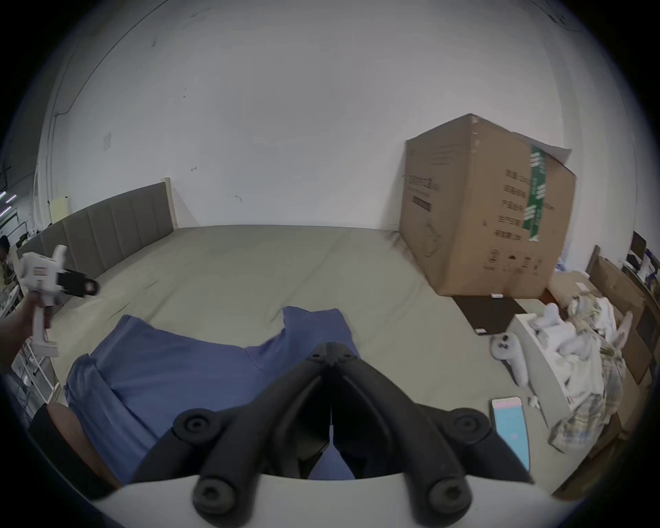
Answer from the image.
How much extra distance from the camera does point (392,229) have compared with point (401,280)? Tell me briefly.
Estimated 18.9 inches.
How much extra distance from the camera does point (289,231) have compared with point (484,361)? Tell me briefly.
Estimated 26.3 inches.
Range to point (466,253)? Tell me briefly.
Estimated at 17.5 inches.
Range to point (334,293)? Tell me briefly.
Somewhere near 20.2 inches.
Find the depth of point (169,289). Tell me briefly.
That's 18.9 inches.
Determine the distance from point (392,229) to point (466,253). Tell me briefly.
I'd say 24.9 inches.
What distance separates point (169,289) from point (484,361)? Tell me briefly.
Best guess: 33.9 inches.
